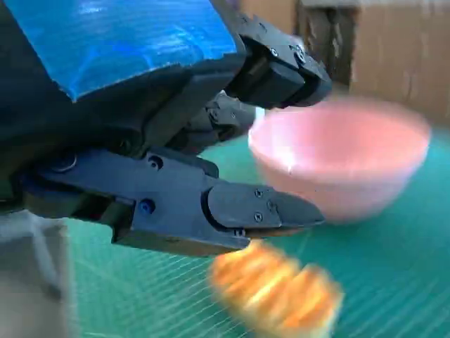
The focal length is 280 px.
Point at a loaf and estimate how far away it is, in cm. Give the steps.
Position in the image: (278, 293)
Opposite edges: (210, 266), (334, 323)
Size in pixels = sqrt((334 - 210)^2 + (323 - 266)^2) = 136 px
Real size ≈ 11.5 cm
Distance from the camera = focal length * real size / size in pixels = 280 * 11.5 / 136 = 23.7 cm
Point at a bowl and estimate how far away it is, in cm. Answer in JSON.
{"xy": [345, 158], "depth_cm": 39.0}
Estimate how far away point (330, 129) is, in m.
0.401
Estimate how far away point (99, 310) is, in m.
0.260
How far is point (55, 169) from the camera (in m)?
0.061
